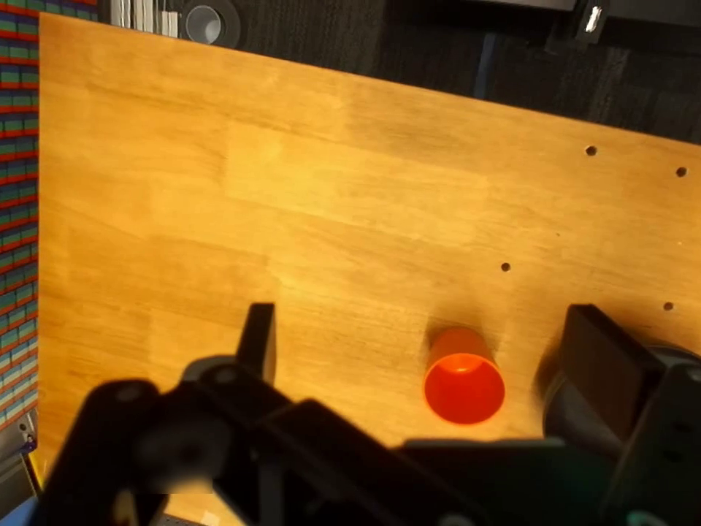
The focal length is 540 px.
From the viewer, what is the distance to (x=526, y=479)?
8.9 centimetres

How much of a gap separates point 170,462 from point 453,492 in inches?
2.47

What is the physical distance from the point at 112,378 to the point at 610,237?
59.3 cm

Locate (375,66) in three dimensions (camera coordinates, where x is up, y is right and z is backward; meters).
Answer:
(0.466, 0.058, -1.274)

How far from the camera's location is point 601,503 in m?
0.078

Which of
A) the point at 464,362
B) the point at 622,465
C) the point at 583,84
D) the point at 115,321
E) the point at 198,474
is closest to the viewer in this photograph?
the point at 622,465

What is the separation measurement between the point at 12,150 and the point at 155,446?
97.5cm

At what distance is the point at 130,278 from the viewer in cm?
61.8

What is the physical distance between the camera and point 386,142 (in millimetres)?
527

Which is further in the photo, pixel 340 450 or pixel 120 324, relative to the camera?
pixel 120 324

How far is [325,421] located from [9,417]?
1254 mm

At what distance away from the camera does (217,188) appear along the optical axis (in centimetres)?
56.6

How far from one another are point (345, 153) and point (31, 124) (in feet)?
2.232

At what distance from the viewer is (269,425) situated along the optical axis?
0.298 ft

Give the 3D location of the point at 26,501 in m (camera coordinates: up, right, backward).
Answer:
(-0.601, -0.815, -1.305)

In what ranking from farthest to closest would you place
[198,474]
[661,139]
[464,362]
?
[464,362] → [661,139] → [198,474]

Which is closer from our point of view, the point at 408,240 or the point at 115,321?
the point at 408,240

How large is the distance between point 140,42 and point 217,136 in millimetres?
118

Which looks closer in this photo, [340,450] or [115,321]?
[340,450]

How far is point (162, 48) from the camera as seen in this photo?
0.529 meters

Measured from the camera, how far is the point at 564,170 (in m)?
0.513

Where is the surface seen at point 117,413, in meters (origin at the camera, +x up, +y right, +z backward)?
(-0.028, -0.044, -0.098)

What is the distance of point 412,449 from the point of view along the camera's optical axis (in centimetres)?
9.6
